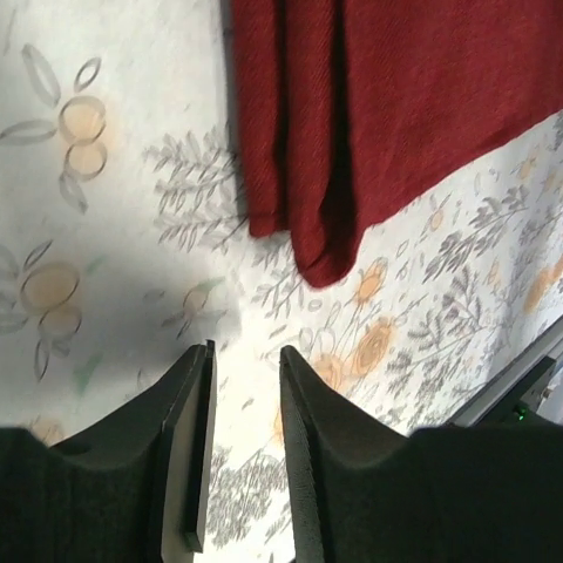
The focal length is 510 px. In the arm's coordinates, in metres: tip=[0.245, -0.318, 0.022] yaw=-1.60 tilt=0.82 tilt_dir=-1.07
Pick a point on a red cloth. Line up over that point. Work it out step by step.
Red cloth: at (392, 87)
Spot straight below the gripper: (219, 335)
Gap right in the image ≈ 0.063 m
Gap up in the image ≈ 0.068 m
Image right, in the arm's axes = (cos(yaw), sin(yaw)) = (cos(-1.60), sin(-1.60)) = (-0.029, -1.000)
Image up, in the arm's axes = (-sin(yaw), cos(yaw)) = (1.000, -0.029)
Move = gap right · image right + gap up · image up = 0.063 · (-0.029, -1.000) + 0.068 · (1.000, -0.029) = (0.066, -0.065) m
New position = tip + move = (0.245, -0.318) + (0.066, -0.065) = (0.311, -0.383) m
Distance to move = √(0.066² + (-0.065)²) = 0.093 m
Lined up before moving (within 0.02 m)? 0.093 ≥ 0.02, so no
